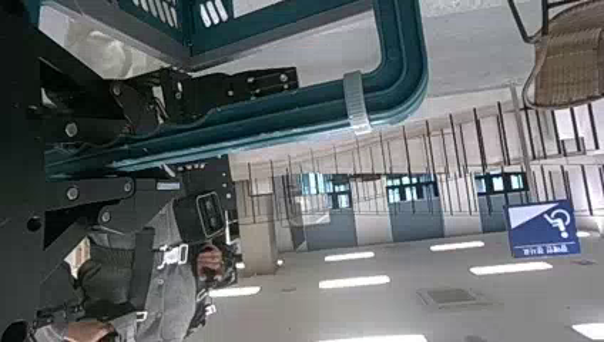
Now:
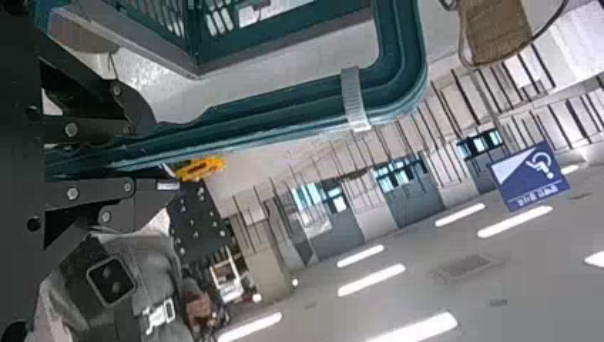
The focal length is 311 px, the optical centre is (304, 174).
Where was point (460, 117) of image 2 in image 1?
[490, 152]
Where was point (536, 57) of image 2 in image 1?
[588, 115]
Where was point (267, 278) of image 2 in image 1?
[255, 250]
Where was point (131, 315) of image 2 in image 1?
[149, 248]
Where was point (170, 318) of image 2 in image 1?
[182, 261]
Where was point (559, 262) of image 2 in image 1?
[545, 320]
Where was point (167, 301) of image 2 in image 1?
[183, 245]
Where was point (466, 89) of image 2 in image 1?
[507, 125]
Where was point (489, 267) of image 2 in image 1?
[473, 304]
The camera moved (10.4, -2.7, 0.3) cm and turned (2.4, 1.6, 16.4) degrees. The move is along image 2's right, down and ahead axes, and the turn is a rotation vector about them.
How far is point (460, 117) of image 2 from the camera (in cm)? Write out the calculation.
Match in image 1: (490, 152)
Lens distortion: small
Without the rotation = (490, 152) rotated by (-2.4, -1.6, -16.4) degrees = (466, 116)
Shift in x = 466 − 460 = 6 px, too small to triangulate
Depth by eye ≈ 478.0 cm
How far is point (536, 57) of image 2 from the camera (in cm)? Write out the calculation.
Match in image 1: (588, 115)
Lens distortion: small
Without the rotation = (588, 115) rotated by (-2.4, -1.6, -16.4) degrees = (544, 56)
Shift in x = 544 − 536 = 8 px, too small to triangulate
Depth by eye ≈ 408.9 cm
